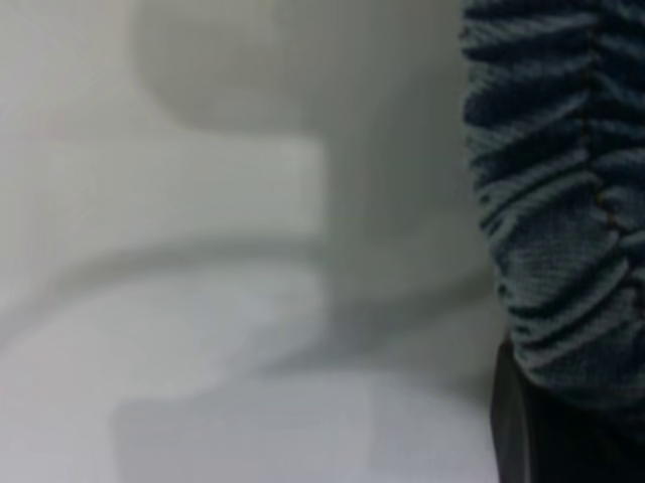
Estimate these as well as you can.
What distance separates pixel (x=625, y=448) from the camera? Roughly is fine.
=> 10 cm.
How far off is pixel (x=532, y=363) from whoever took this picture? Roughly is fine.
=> 10 cm.
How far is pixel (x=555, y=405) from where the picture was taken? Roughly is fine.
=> 10 cm.
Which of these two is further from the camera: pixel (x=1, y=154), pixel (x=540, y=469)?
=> Pixel (x=1, y=154).
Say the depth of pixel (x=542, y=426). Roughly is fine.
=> 10 cm.
